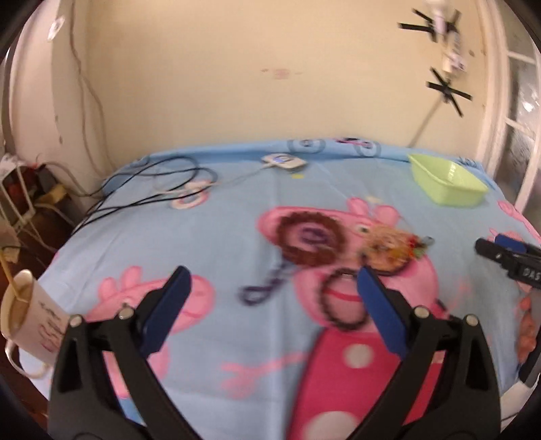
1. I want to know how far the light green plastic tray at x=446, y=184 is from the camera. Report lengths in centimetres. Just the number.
27.2
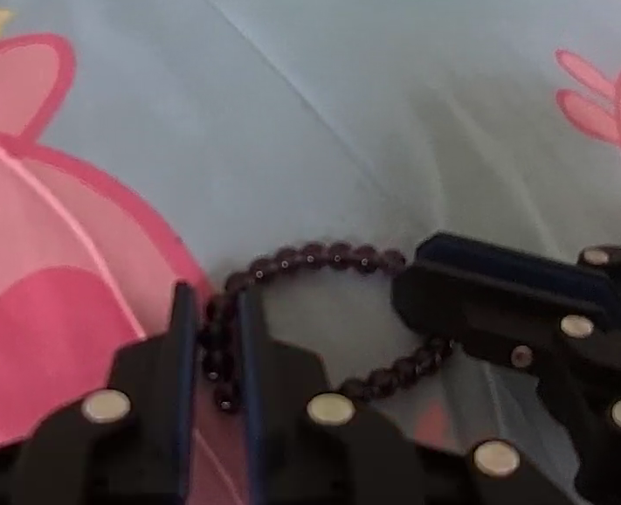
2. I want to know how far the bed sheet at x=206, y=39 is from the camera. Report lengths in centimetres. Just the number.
18.5
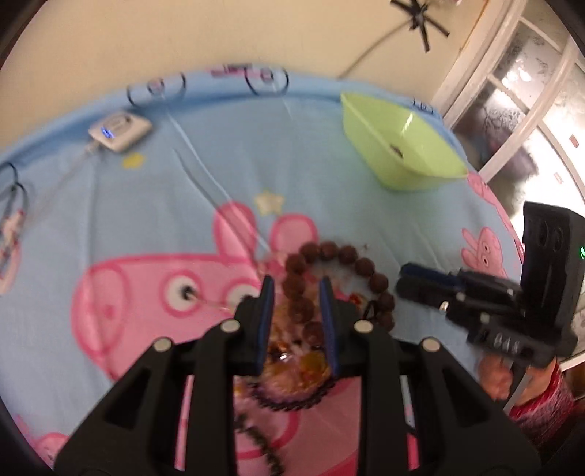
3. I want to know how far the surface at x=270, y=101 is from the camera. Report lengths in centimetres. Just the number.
28.5
